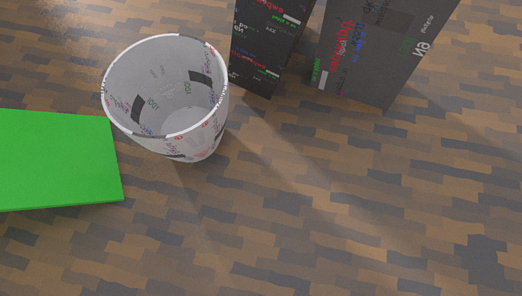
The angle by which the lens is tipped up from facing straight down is 24 deg.
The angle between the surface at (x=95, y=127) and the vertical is 49 deg.
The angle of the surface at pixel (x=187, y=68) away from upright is 10 deg.
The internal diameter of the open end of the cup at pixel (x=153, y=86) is 8.4 cm.
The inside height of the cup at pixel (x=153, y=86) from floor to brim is 7.7 cm.
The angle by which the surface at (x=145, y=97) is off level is 78 deg.
